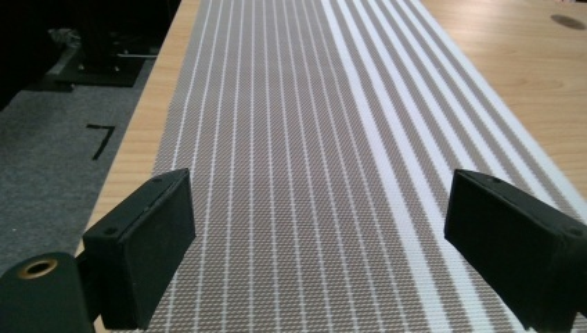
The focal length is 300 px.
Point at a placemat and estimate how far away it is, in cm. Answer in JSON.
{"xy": [335, 107], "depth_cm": 25.2}
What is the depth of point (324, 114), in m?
0.245
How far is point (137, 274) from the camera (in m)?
0.065
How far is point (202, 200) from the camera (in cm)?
18.2
